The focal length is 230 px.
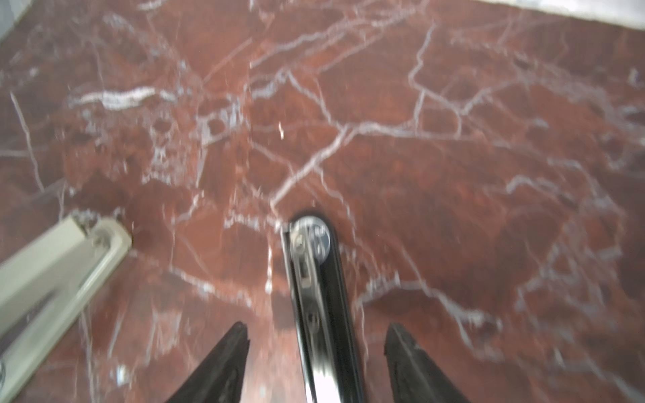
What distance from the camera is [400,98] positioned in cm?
17.5

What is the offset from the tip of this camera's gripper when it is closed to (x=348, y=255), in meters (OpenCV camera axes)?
(0.024, -0.017, 0.060)

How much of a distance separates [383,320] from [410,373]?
7.6cm

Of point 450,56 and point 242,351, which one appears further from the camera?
point 450,56

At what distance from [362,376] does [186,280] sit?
136 mm

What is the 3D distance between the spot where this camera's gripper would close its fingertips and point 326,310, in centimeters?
2.8

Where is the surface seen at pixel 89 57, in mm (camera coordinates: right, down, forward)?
(-244, -149, 247)

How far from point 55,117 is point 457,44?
0.38 m

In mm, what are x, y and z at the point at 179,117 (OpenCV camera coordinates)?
(-122, -73, 206)

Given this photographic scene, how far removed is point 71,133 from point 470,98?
0.36 m

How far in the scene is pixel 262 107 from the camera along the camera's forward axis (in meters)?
0.19

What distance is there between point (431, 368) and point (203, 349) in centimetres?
15.0

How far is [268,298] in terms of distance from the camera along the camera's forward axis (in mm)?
157

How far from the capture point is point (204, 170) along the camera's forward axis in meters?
0.19

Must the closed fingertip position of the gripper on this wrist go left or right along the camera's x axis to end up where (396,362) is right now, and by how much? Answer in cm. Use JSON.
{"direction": "right", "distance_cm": 3.1}

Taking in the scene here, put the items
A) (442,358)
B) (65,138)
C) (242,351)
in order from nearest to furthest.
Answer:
1. (242,351)
2. (442,358)
3. (65,138)

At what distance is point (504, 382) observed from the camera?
125mm

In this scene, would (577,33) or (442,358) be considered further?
(577,33)

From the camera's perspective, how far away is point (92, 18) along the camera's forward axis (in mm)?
261

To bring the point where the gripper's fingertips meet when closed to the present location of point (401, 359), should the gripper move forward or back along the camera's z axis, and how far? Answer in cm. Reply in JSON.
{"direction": "back", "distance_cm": 1.8}

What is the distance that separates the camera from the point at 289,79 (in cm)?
19.6

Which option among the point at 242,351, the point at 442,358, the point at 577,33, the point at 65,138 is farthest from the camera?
the point at 65,138

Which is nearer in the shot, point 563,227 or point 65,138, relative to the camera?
point 563,227

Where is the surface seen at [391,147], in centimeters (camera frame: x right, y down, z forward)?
(5.6, -3.8, 16.7)

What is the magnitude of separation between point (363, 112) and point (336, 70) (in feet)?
0.15

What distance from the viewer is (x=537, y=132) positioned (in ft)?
0.50

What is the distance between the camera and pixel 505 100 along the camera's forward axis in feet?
0.53
